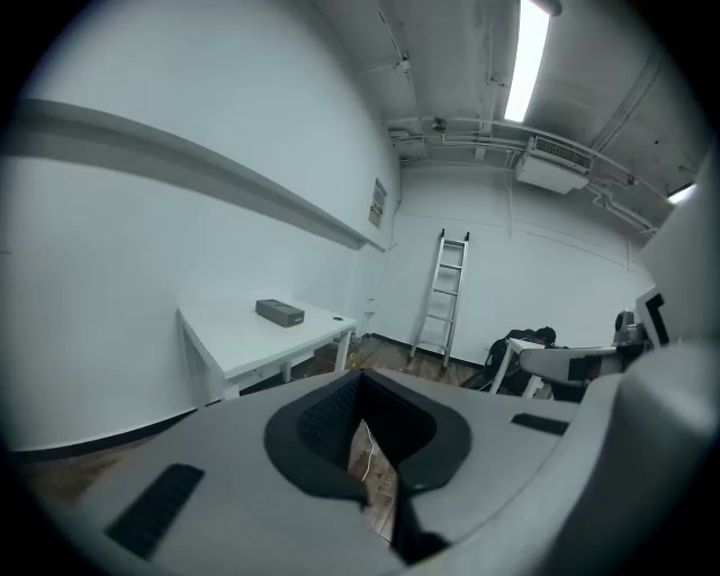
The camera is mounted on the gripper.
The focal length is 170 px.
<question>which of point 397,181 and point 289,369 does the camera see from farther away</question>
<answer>point 397,181</answer>
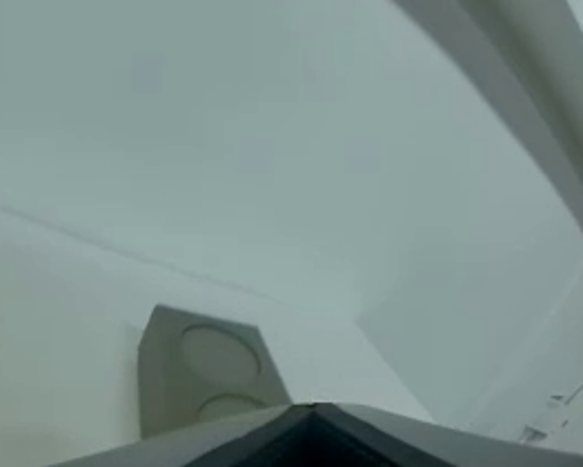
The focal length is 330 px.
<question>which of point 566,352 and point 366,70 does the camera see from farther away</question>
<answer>point 566,352</answer>
